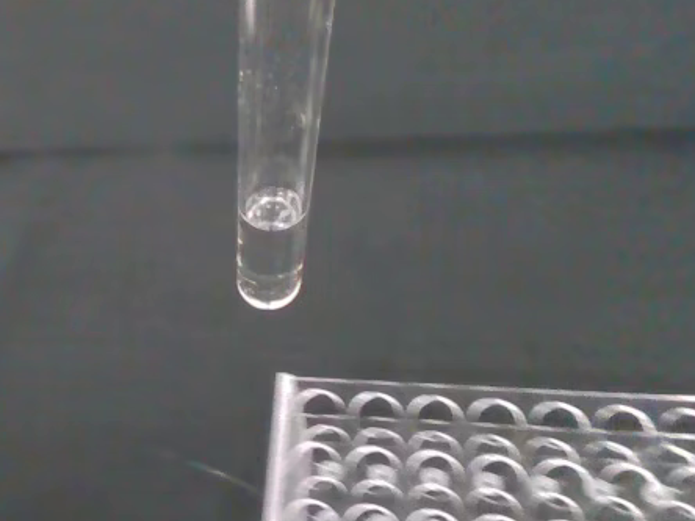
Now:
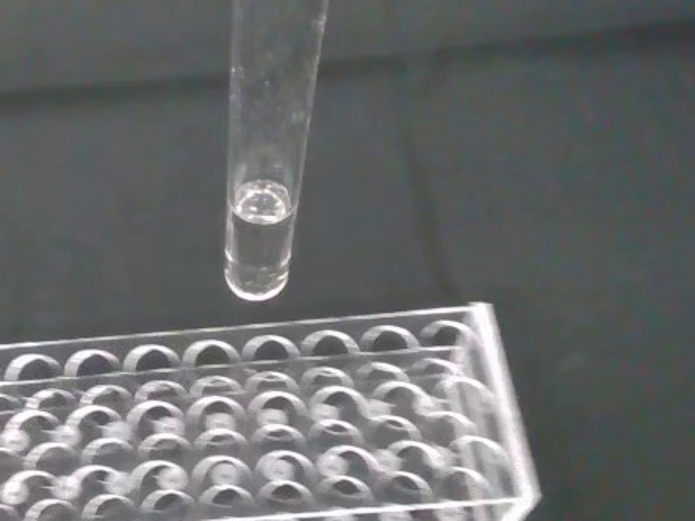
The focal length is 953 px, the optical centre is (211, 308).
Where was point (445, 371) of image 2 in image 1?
out of view
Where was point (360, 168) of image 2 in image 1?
out of view
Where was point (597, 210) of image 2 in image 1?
out of view
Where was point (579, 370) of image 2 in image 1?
out of view
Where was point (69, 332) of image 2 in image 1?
[443, 378]
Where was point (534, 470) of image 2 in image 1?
out of view
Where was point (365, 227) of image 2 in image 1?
out of view
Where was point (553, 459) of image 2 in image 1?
out of view
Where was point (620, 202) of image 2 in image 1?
out of view
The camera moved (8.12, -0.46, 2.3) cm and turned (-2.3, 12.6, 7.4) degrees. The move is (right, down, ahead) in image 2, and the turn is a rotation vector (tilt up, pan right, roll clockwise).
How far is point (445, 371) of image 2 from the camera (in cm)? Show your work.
Match in image 1: out of view, so can't triangulate
Depth by eye ≈ 43.9 cm
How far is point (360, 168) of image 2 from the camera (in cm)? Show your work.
Match in image 1: out of view, so can't triangulate
Depth by eye ≈ 50.9 cm
